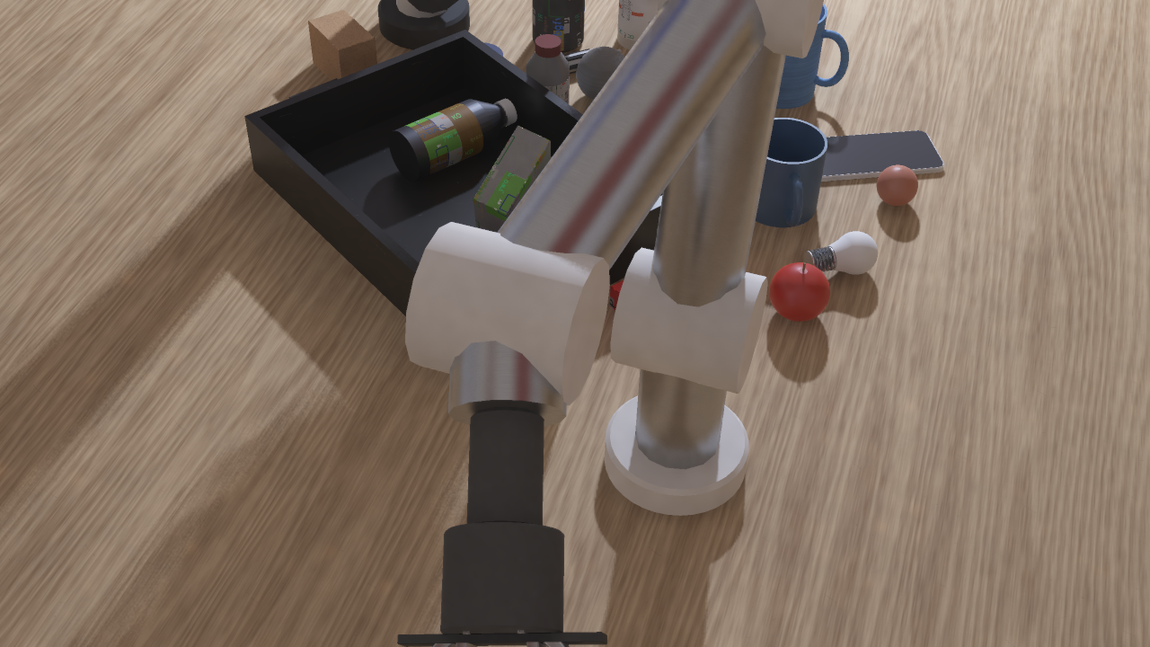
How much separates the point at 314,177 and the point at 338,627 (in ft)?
1.71

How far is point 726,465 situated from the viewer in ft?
4.06

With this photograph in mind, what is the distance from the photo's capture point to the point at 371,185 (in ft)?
5.16

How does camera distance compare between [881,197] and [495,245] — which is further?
[881,197]

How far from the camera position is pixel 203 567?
118.7 centimetres

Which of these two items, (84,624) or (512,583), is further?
(84,624)

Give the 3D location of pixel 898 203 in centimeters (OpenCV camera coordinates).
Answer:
(36.0, -13.3, 155.3)

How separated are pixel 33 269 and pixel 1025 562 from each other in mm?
1025

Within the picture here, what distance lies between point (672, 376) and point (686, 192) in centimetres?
16.7

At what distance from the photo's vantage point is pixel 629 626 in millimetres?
1153

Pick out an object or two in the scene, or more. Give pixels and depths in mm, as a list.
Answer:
- box (340, 45): 1678 mm
- ball (597, 69): 1662 mm

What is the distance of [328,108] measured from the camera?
1.60m

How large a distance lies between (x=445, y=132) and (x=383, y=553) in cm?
54.5

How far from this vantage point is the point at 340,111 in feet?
5.29

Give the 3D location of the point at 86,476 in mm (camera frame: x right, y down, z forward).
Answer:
(-440, 138, 1258)

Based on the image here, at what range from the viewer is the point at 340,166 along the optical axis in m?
1.60

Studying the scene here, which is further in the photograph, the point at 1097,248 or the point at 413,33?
the point at 413,33

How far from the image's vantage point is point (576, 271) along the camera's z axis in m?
0.88
